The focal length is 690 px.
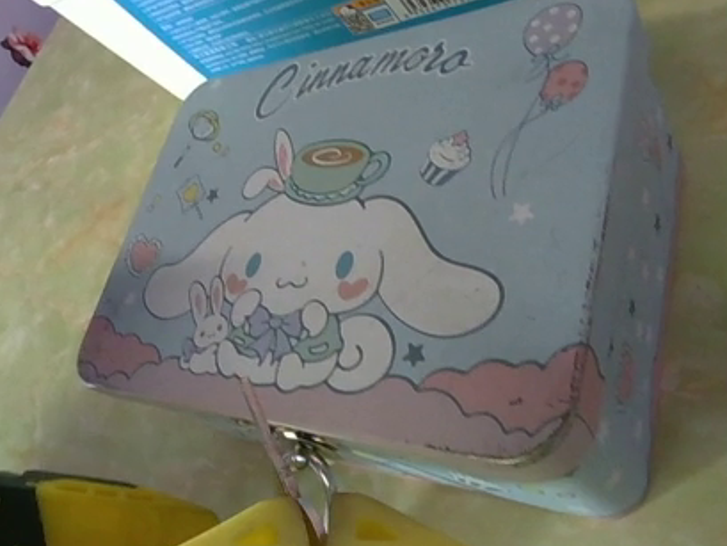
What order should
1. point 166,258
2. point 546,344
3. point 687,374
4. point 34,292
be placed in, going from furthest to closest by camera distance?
point 34,292 > point 166,258 > point 687,374 > point 546,344

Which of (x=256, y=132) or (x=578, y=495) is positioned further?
(x=256, y=132)

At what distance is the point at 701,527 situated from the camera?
186 millimetres

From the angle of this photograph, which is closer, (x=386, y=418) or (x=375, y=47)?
(x=386, y=418)

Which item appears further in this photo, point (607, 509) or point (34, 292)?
point (34, 292)

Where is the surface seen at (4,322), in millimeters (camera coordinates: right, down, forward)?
(-232, 32, 428)

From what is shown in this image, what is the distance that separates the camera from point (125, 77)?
0.492 metres

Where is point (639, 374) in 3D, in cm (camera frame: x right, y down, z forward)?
(7.0, 2.6, 18.3)

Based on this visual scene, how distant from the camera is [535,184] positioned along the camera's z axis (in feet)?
0.551

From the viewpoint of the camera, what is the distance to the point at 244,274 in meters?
0.211

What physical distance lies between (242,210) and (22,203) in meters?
0.344

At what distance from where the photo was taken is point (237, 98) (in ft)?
0.836

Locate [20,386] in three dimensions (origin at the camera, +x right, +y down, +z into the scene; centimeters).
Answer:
(-19.9, 6.6, 38.5)

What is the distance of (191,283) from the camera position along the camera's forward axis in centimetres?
22.3

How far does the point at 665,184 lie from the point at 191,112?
172 mm

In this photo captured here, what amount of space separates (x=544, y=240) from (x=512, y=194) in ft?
0.052

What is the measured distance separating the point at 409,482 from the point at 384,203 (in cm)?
9.9

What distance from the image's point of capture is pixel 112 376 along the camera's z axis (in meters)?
0.222

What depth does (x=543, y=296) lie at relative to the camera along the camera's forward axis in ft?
0.508

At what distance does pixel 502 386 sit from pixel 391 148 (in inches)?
3.15

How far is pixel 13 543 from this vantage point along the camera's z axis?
0.688 feet

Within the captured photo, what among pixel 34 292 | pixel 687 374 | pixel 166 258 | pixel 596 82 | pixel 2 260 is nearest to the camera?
pixel 596 82

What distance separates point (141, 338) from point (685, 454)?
6.50 inches
